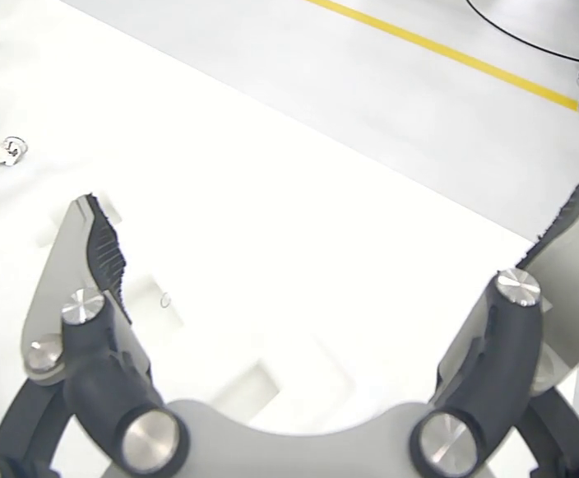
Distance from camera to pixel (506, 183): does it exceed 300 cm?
No.
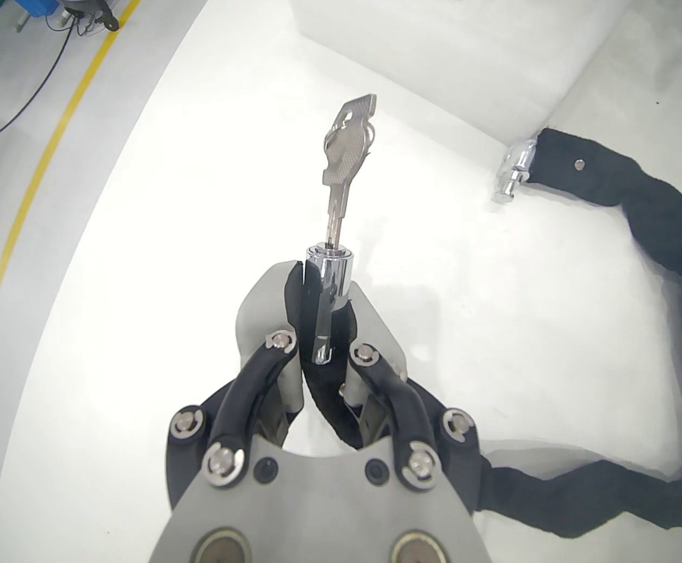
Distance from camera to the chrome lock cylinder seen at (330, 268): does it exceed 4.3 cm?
Yes.
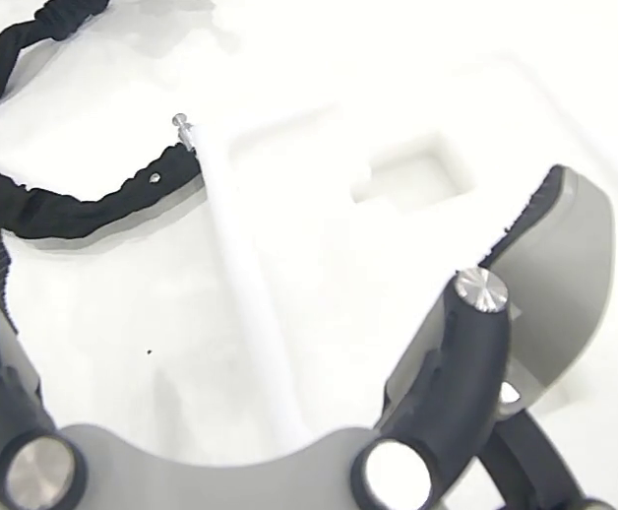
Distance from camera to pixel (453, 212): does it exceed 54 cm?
No.
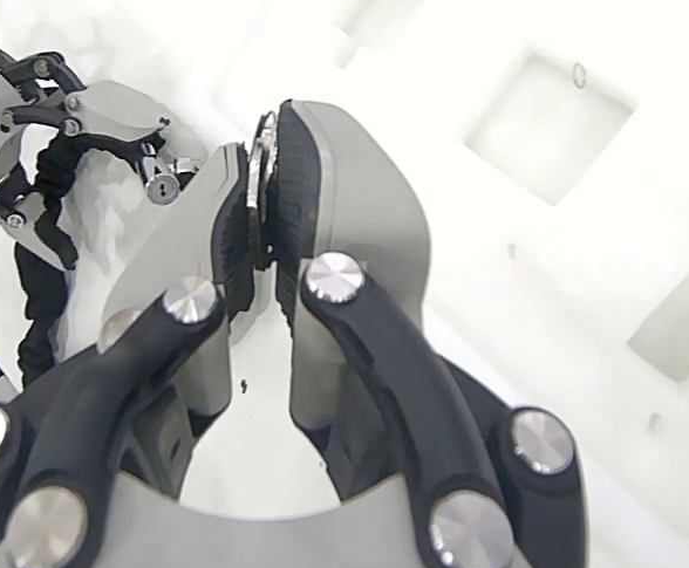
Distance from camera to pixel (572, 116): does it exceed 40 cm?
No.
